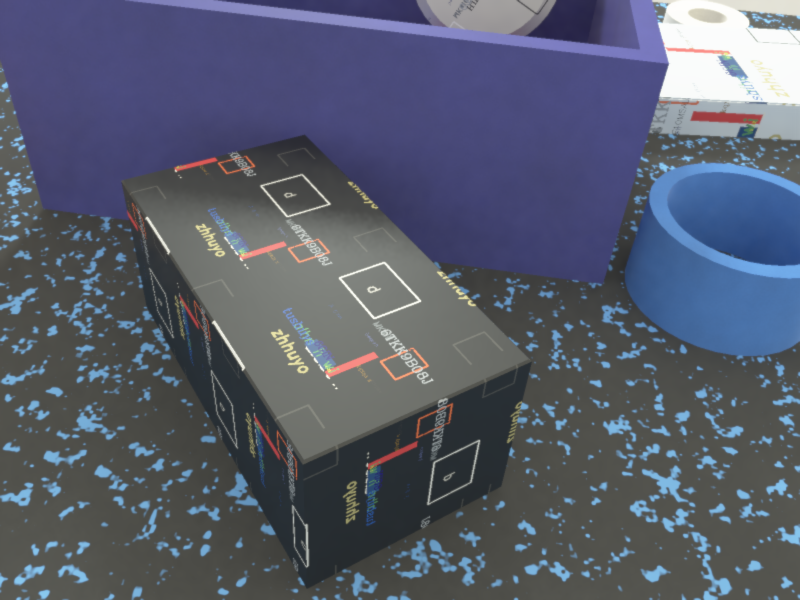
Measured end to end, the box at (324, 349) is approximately 17.6 cm.
